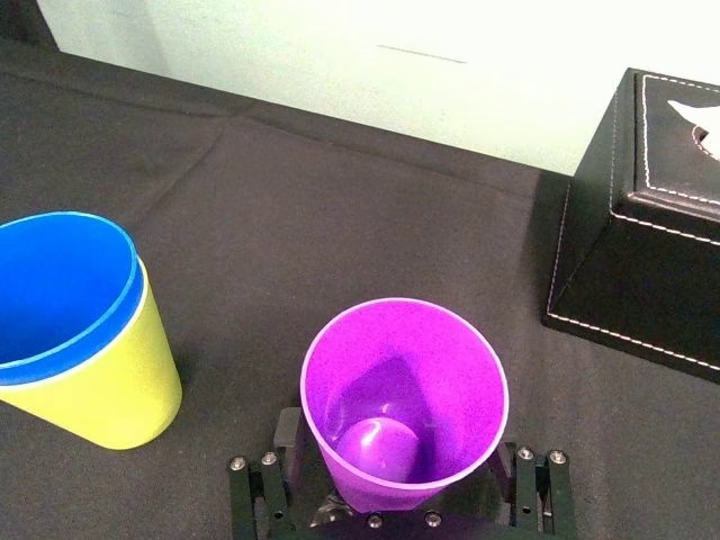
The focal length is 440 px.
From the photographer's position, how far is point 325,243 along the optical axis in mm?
284

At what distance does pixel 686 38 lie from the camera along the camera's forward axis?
45.8 centimetres

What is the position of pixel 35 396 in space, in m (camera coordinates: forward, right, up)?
(0.134, -0.100, -0.037)

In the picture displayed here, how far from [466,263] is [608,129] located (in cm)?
10.8

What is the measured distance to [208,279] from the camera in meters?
0.262

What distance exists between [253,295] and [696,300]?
0.728ft

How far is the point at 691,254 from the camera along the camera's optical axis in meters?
0.183

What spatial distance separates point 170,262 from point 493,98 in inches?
18.73

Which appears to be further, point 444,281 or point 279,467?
point 444,281

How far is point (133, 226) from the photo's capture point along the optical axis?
286 mm

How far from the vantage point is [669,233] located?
0.592 ft

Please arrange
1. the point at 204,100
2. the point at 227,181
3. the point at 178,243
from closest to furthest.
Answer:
the point at 178,243 → the point at 227,181 → the point at 204,100

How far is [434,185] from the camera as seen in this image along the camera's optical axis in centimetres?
32.5

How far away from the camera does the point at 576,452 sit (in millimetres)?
205

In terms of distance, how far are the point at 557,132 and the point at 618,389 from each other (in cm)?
44.4

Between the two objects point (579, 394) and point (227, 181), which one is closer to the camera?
point (579, 394)

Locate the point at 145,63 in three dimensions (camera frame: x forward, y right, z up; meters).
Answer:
(0.750, -0.374, 0.365)

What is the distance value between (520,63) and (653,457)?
0.478 metres

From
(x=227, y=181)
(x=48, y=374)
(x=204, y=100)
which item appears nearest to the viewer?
(x=48, y=374)

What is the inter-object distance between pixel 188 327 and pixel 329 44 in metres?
0.509

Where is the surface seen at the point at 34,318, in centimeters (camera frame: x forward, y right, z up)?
(17.4, -13.1, -1.7)

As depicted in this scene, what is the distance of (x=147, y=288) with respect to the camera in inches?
6.11
